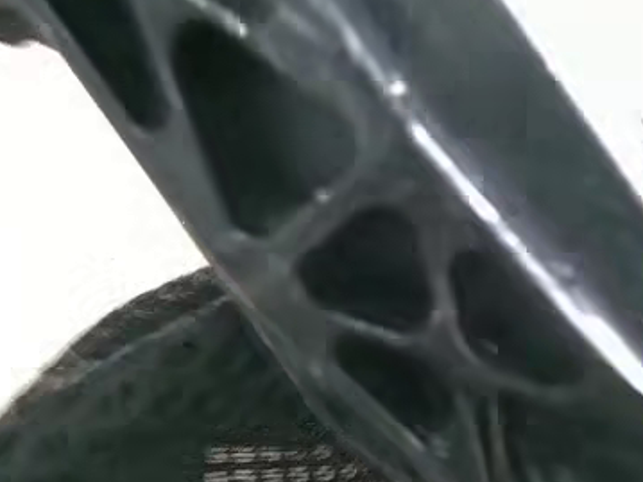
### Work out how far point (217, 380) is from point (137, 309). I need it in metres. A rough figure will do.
Around 0.01 m

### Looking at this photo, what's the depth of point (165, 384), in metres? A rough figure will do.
Around 0.07 m

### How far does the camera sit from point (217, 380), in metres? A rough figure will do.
Around 0.07 m

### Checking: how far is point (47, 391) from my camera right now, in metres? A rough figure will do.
Around 0.07 m

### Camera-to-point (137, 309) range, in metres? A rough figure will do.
Around 0.07 m

